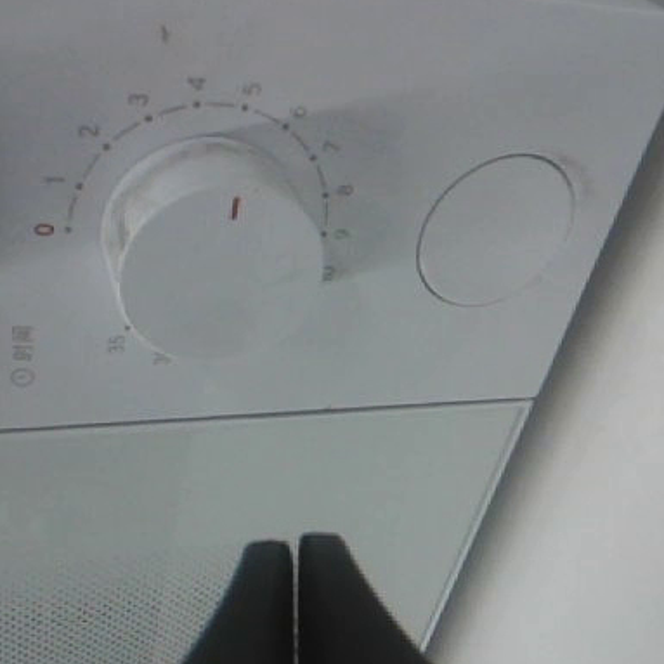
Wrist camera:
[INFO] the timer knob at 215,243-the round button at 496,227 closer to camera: timer knob
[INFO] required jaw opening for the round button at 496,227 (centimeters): 3.4
